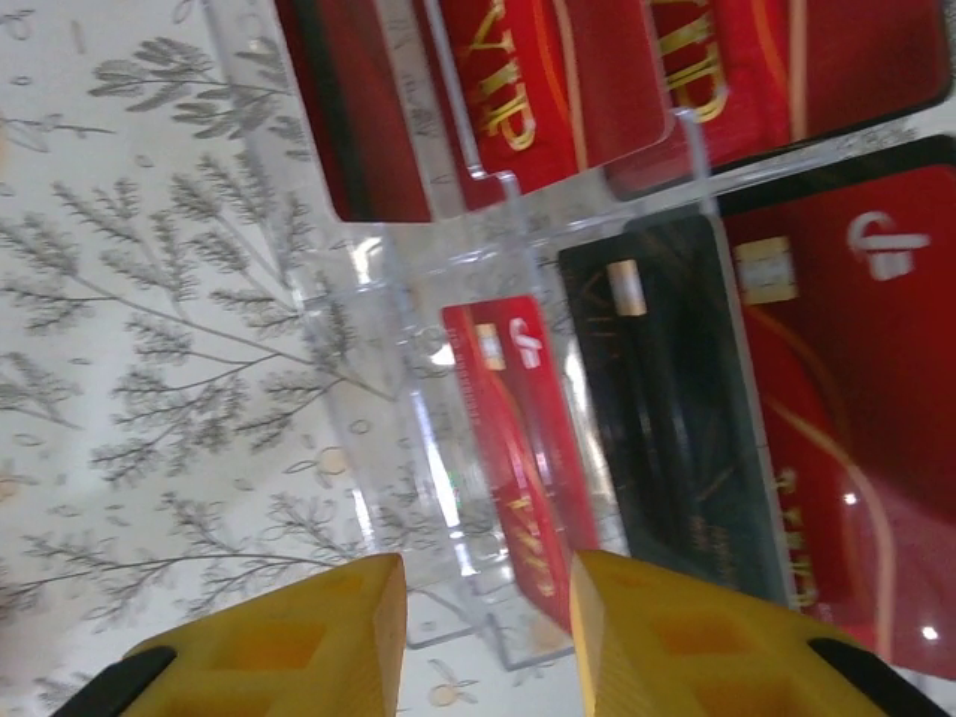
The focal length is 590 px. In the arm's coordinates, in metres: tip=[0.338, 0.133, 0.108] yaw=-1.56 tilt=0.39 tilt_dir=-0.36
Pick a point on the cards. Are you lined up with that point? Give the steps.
Cards: at (837, 448)
Where the gripper would land: (441, 449)
Error right in the image ≈ 0.061 m
Error up in the image ≈ 0.018 m
Image right, in the arm's axes = (cos(yaw), sin(yaw)) = (cos(-1.56), sin(-1.56)) = (0.011, -1.000)
Image up, in the arm's axes = (-sin(yaw), cos(yaw)) = (1.000, 0.011)
Move = error right × image right + error up × image up = 0.061 × (0.011, -1.000) + 0.018 × (1.000, 0.011) = (0.019, -0.061) m
Goal = tip + move = (0.338, 0.133) + (0.019, -0.061) = (0.357, 0.072) m
Distance to move = √(0.019² + (-0.061)²) = 0.064 m
Lined up (within 0.02 m)? 0.064 ≥ 0.02, so no
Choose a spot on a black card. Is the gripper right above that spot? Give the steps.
Black card: at (672, 418)
Where the gripper would land: (441, 449)
Error right in the image ≈ 0.038 m
Error up in the image ≈ 0.022 m
Image right, in the arm's axes = (cos(yaw), sin(yaw)) = (cos(-1.56), sin(-1.56)) = (0.011, -1.000)
Image up, in the arm's axes = (-sin(yaw), cos(yaw)) = (1.000, 0.011)
Move = error right × image right + error up × image up = 0.038 × (0.011, -1.000) + 0.022 × (1.000, 0.011) = (0.022, -0.038) m
Goal = tip + move = (0.338, 0.133) + (0.022, -0.038) = (0.360, 0.095) m
Distance to move = √(0.022² + (-0.038)²) = 0.044 m
Lined up (within 0.02 m)? 0.044 ≥ 0.02, so no
